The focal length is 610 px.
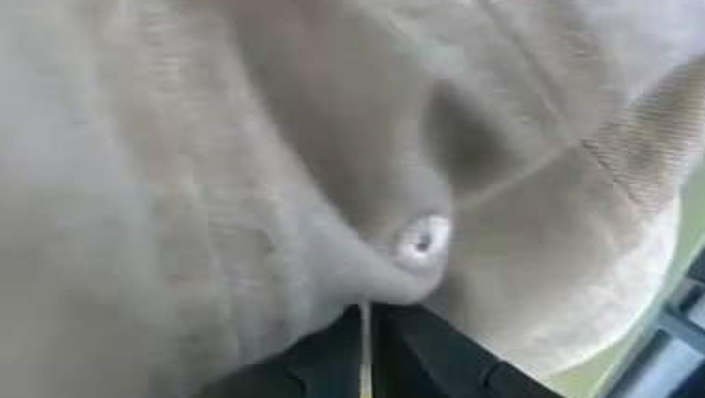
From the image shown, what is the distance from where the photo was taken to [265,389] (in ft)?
0.22

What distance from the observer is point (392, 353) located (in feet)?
0.29

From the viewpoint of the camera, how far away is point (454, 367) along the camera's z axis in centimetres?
7.5

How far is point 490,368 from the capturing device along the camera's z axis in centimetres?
7.4

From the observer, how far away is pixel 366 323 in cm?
9.9

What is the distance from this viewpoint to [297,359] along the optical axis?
0.07 meters

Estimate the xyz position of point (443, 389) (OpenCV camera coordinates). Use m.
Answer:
(0.010, 0.021, 0.070)

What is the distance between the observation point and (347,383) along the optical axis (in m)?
0.07

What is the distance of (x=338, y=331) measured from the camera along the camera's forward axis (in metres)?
0.09
